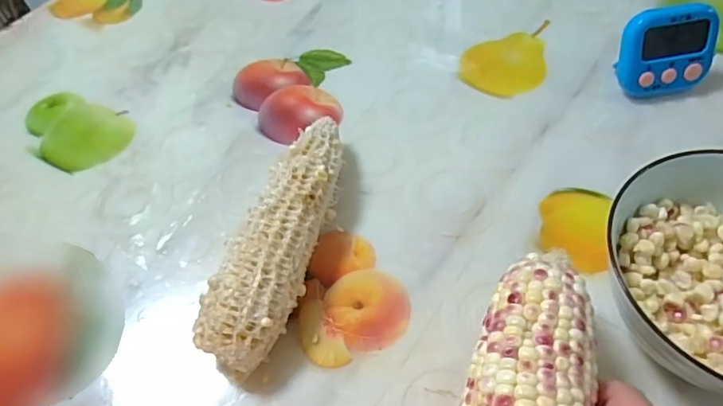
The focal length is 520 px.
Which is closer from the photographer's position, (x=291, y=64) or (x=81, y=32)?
(x=291, y=64)

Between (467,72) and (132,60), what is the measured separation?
0.925 ft

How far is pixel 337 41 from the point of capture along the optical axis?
0.442 meters

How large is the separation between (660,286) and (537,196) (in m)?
0.098

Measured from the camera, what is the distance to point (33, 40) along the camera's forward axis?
47.9 centimetres

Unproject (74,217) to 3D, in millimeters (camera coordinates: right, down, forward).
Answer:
(-194, 10, 352)

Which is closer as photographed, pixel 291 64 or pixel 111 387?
pixel 111 387

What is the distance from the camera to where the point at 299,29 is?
1.500 feet

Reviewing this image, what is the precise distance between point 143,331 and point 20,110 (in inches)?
9.44

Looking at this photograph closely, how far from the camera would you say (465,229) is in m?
0.325

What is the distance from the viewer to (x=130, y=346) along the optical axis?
29.8 centimetres

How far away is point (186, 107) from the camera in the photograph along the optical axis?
16.09 inches

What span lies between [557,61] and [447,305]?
0.225 meters

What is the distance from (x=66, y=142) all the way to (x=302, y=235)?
224mm

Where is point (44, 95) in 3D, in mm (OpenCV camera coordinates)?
(-260, -89, 428)

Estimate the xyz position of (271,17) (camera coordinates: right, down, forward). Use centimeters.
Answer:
(-8.1, -16.7, 46.8)

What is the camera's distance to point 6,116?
41.7cm

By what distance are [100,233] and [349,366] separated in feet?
0.623

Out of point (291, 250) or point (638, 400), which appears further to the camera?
point (291, 250)

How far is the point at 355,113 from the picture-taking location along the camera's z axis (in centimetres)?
38.9

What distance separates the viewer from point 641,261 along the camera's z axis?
263mm

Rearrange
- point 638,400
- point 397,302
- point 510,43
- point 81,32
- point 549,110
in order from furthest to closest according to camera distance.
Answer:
1. point 81,32
2. point 510,43
3. point 549,110
4. point 397,302
5. point 638,400

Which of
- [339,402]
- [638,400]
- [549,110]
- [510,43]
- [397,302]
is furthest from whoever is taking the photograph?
[510,43]
